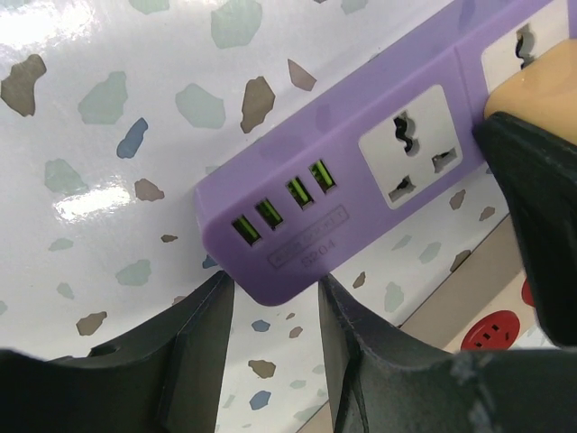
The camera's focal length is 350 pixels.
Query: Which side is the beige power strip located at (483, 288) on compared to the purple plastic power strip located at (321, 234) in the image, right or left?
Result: Right.
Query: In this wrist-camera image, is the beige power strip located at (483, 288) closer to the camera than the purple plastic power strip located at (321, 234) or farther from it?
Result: Farther.
